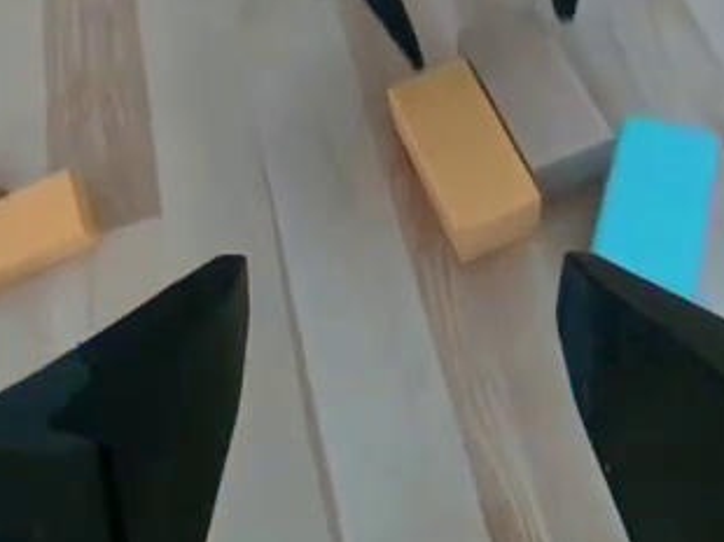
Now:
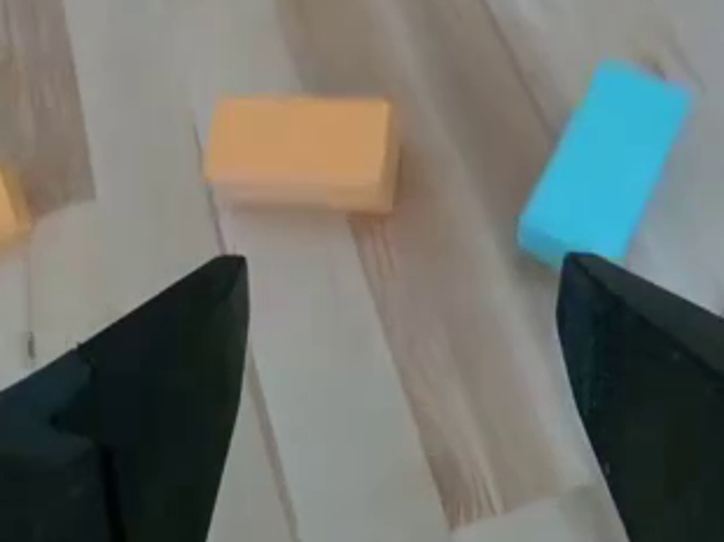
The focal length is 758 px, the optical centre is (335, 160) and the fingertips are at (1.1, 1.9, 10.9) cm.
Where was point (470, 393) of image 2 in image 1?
[528, 440]
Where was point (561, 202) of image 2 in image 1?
[617, 249]
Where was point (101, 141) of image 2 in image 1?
[169, 161]
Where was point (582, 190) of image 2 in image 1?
[635, 239]
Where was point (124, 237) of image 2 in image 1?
[187, 256]
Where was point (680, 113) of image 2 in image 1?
[716, 165]
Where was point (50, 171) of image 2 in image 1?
[118, 187]
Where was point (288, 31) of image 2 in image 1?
[356, 64]
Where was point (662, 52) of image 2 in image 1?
out of view
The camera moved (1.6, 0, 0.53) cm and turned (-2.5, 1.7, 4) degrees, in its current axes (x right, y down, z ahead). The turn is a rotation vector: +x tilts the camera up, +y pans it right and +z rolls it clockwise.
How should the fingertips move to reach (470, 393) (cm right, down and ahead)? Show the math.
Same point in image 1: (528, 440)
Lens distortion: small
Corrected for the turn = (528, 440) rotated by (2.5, -1.7, -4) degrees = (519, 388)
Shift in x = 519 - 470 = 49 px
Pixels from centre = 519 - 335 = 184 px
Depth = (focal length * move right - pixels from centre * move ahead) / shift = (758 * 1.6 - 184 * 0.53) / 49 = (1212.8 - 97.52) / 49 = 1115.28 / 49 = 22.8 cm
Right of the camera = (x - centre x) * depth / focal length = (470 - 335) * 22.8 / 758 = 4.1 cm
Down from the camera = (y - centre y) * depth / focal length = (393 - 160) * 22.8 / 758 = 7.0 cm
Offset = (right, down, depth) - fingertips = (4.1, 7.0, 22.8) - (1.1, 1.9, 10.9) = (3.0, 5.1, 11.9) cm
Between the fingers? no
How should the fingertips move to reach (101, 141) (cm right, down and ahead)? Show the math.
Same point in image 1: (169, 161)
Lens distortion: small
Corrected for the turn = (169, 161) rotated by (2.5, -1.7, -4) degrees = (145, 140)
Shift in x = 145 - 101 = 44 px
Pixels from centre = 145 - 335 = -190 px
Depth = (focal length * move right - pixels from centre * move ahead) / shift = (758 * 1.6 - (-190) * 0.53) / 44 = (1212.8 - (-100.7)) / 44 = 1313.5 / 44 = 29.9 cm
Right of the camera = (x - centre x) * depth / focal length = (101 - 335) * 29.9 / 758 = -9.2 cm
Down from the camera = (y - centre y) * depth / focal length = (141 - 160) * 29.9 / 758 = -0.7 cm
Offset = (right, down, depth) - fingertips = (-9.2, -0.7, 29.9) - (1.1, 1.9, 10.9) = (-10.3, -2.6, 19.0) cm
Between the fingers? no
